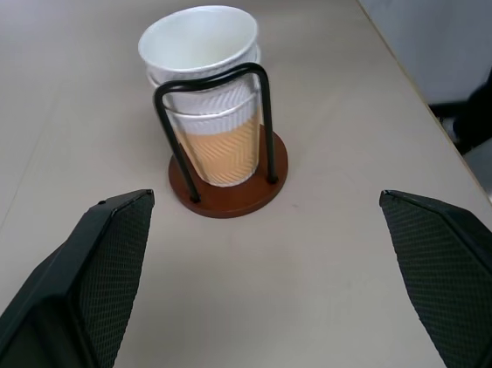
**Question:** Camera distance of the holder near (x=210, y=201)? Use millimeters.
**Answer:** Approx. 272 mm.

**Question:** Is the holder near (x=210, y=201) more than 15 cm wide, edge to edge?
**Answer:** No.

